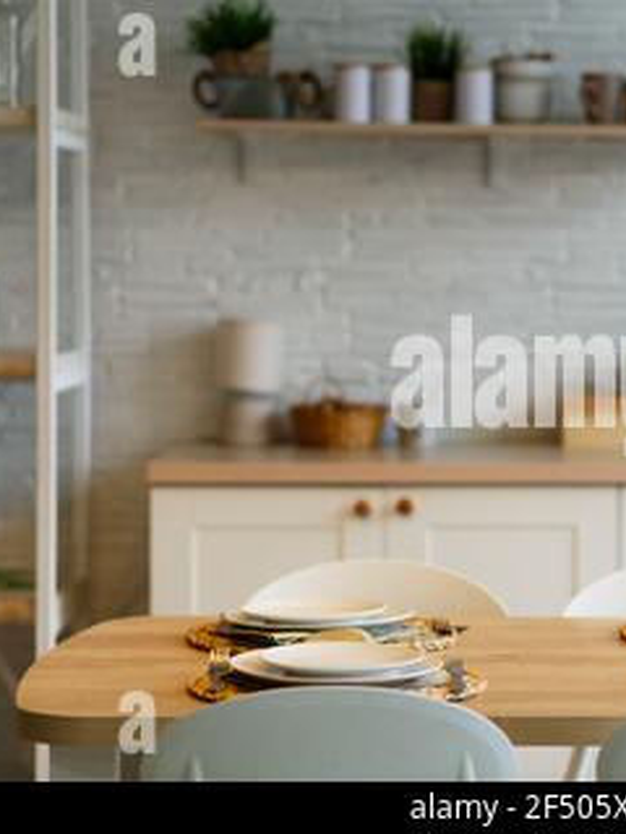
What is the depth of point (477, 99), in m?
4.262
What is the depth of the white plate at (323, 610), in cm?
264.3
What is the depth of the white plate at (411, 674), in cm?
223.4
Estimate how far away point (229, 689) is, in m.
2.225
